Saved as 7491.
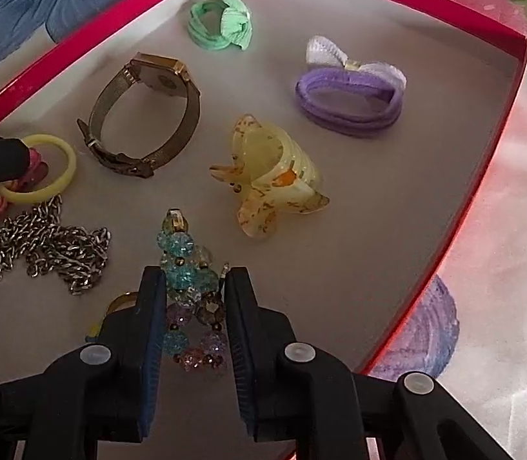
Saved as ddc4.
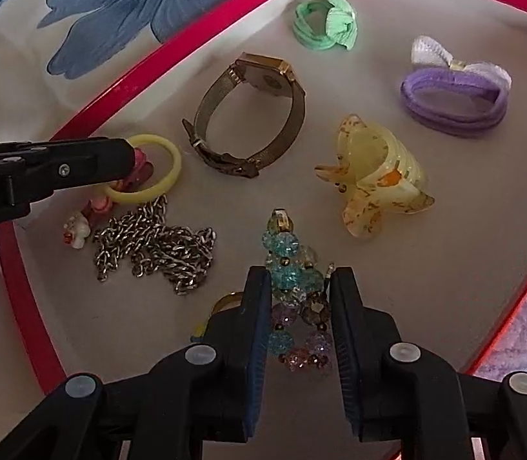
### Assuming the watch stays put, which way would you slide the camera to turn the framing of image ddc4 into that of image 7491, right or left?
right

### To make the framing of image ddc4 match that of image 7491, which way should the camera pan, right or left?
right

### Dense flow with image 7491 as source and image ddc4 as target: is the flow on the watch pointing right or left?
right

